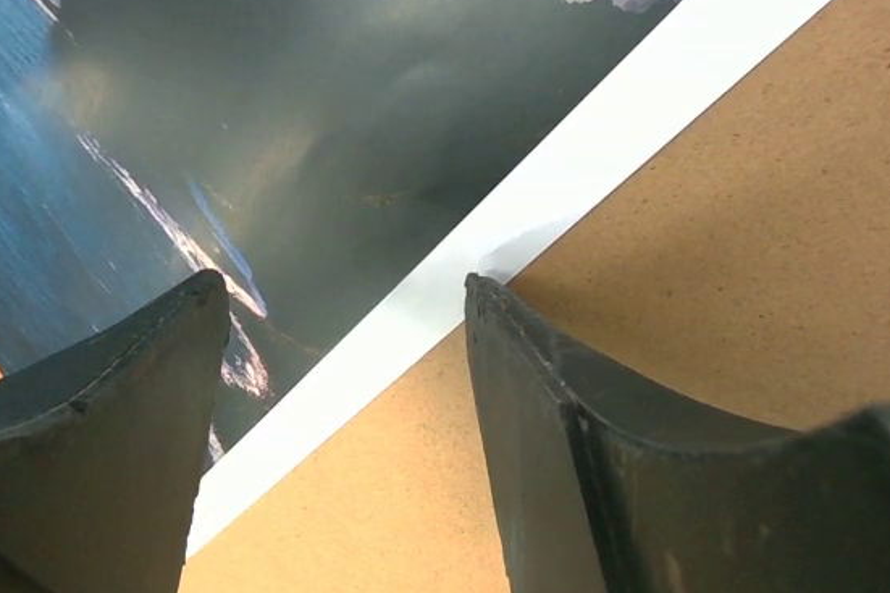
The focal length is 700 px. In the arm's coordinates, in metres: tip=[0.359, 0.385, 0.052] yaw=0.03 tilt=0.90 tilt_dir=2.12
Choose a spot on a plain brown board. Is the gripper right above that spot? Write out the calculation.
Plain brown board: at (814, 272)
Spot straight below the gripper: (386, 274)
Gap right in the picture ≈ 0.084 m
Gap up in the picture ≈ 0.010 m
Picture right, in the arm's axes = (cos(yaw), sin(yaw)) = (cos(0.03), sin(0.03)) = (1.000, 0.030)
Picture up, in the arm's axes = (-sin(yaw), cos(yaw)) = (-0.030, 1.000)
Move = gap right × picture right + gap up × picture up = 0.084 × (1.000, 0.030) + 0.010 × (-0.030, 1.000) = (0.084, 0.013) m
Goal = tip + move = (0.359, 0.385) + (0.084, 0.013) = (0.443, 0.398) m
Length of the move = √(0.084² + 0.013²) = 0.085 m
Lined up (within 0.02 m)? 0.085 ≥ 0.02, so no
